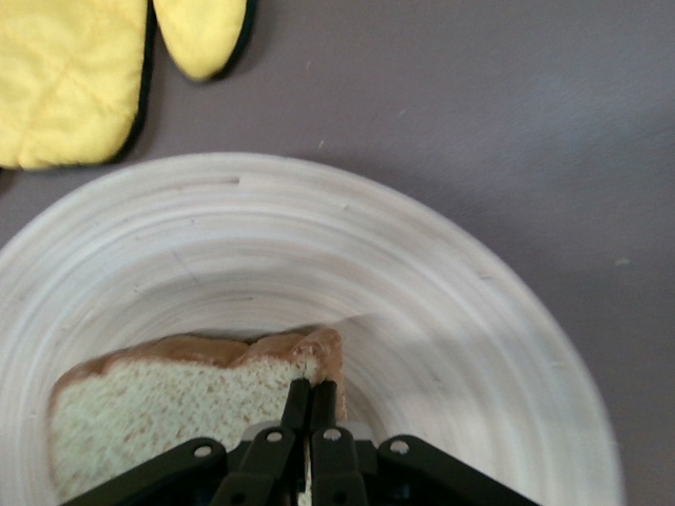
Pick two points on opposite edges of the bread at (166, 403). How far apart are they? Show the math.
Actual span: about 14.0 cm
Edge pixels: (48, 438), (340, 352)
Span in pixels = sqrt((340 - 48)^2 + (438 - 352)^2) = 304 px
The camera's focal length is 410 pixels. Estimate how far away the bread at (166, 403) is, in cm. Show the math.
Distance from the camera = focal length * actual span / span in pixels = 410 * 14.0 / 304 = 18.9 cm
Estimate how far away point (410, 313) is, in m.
0.198
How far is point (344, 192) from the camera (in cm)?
19.5
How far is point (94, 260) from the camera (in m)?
0.202
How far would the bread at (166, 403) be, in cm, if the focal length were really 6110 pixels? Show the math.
Distance from the camera = focal length * actual span / span in pixels = 6110 * 14.0 / 304 = 281.4 cm
